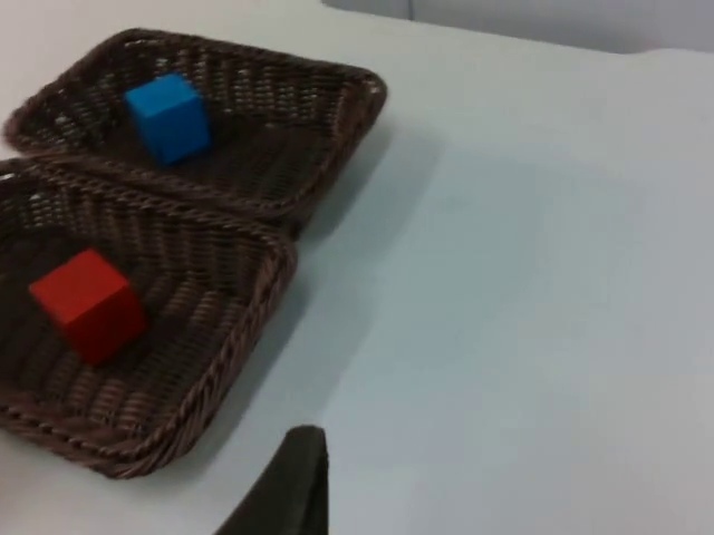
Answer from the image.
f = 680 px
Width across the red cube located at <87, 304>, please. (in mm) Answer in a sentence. From the image, the width of the red cube located at <87, 304> is estimated at 51 mm.
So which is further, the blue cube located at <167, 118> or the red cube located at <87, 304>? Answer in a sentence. Seen from the camera, of the blue cube located at <167, 118> and the red cube located at <87, 304> the further one is the blue cube.
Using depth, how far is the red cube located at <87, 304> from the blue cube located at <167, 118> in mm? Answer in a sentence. The actual distance between the red cube located at <87, 304> and the blue cube located at <167, 118> is close to 203 mm.
